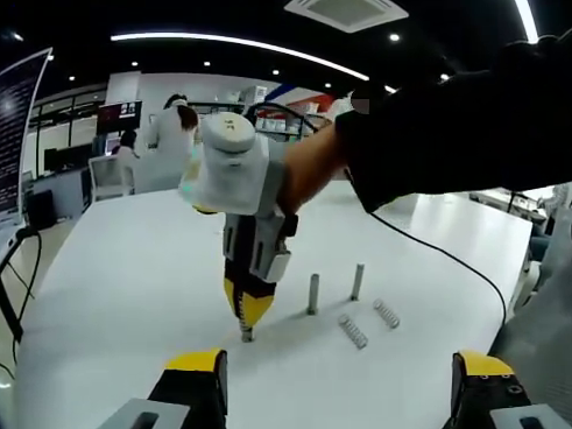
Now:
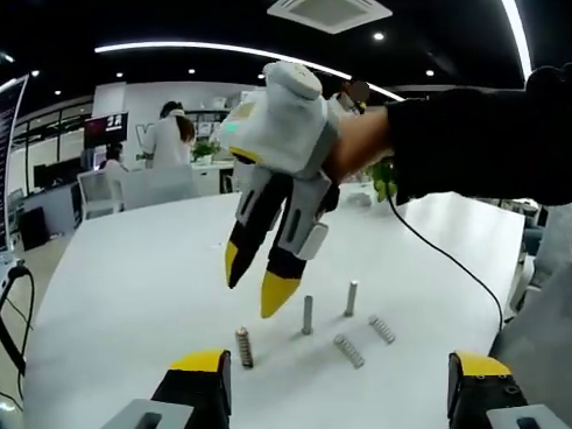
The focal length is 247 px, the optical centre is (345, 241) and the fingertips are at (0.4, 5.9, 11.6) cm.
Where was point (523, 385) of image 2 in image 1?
[526, 384]
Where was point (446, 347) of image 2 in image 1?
[450, 335]
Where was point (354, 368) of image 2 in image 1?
[357, 349]
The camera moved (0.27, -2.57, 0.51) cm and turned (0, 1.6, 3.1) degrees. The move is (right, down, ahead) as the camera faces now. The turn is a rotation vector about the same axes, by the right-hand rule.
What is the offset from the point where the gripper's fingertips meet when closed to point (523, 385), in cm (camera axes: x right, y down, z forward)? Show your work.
In image 1: (526, 384)
Lens distortion: too large to triangulate
Depth ≈ 19.3 cm
Right of the camera ≈ 20.8 cm
Down from the camera ≈ 16.8 cm
From the fingertips = (right, down, depth) − fingertips = (20.8, 16.8, 19.3) − (0.4, 5.9, 11.6) = (20.4, 10.9, 7.7) cm
Is that point where the fingertips would close? no
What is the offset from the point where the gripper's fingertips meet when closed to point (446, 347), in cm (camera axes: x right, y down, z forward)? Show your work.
In image 1: (450, 335)
Lens distortion: too large to triangulate
Depth ≈ 30.6 cm
Right of the camera ≈ 14.4 cm
Down from the camera ≈ 15.2 cm
From the fingertips = (right, down, depth) − fingertips = (14.4, 15.2, 30.6) − (0.4, 5.9, 11.6) = (14.0, 9.3, 19.0) cm
Is that point where the fingertips would close? no
